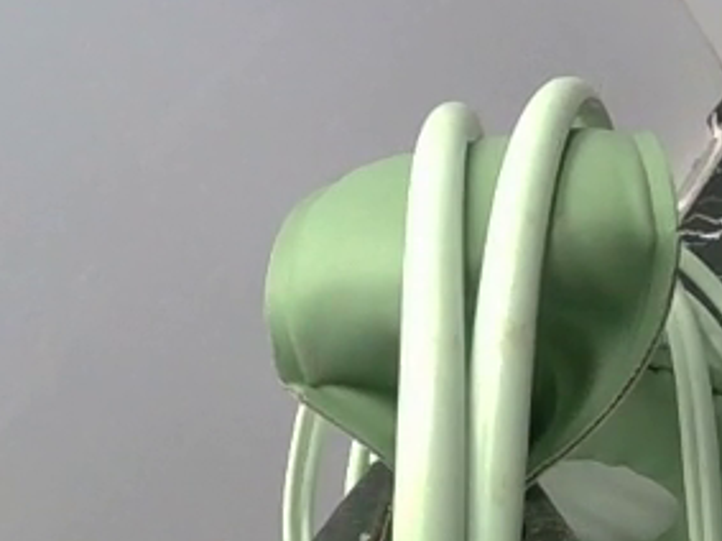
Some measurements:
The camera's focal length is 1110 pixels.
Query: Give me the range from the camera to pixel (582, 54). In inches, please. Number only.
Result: 31.7
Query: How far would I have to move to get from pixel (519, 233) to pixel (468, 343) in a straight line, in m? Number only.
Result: 0.014
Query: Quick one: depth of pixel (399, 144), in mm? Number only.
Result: 726
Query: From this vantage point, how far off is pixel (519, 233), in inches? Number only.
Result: 4.9
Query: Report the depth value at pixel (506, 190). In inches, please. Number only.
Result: 5.0
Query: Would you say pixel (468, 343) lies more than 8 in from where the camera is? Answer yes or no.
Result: no
